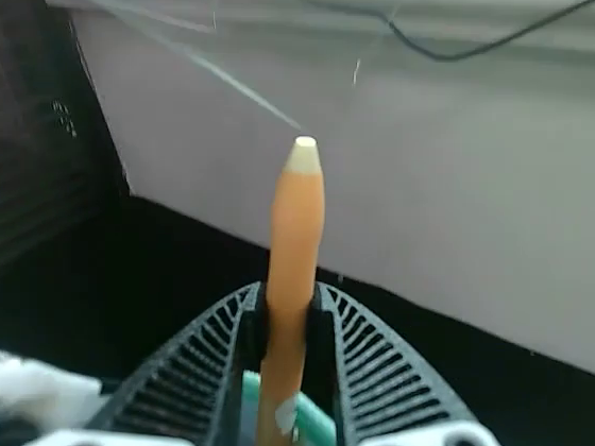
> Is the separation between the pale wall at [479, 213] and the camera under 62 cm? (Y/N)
Y
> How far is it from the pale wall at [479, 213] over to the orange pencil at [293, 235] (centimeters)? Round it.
about 25 cm
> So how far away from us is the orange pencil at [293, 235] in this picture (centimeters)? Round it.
about 12 cm
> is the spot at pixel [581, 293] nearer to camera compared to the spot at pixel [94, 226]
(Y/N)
Y
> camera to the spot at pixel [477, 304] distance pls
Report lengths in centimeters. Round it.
about 39 cm
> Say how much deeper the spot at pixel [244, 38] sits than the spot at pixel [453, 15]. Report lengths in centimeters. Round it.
about 13 cm
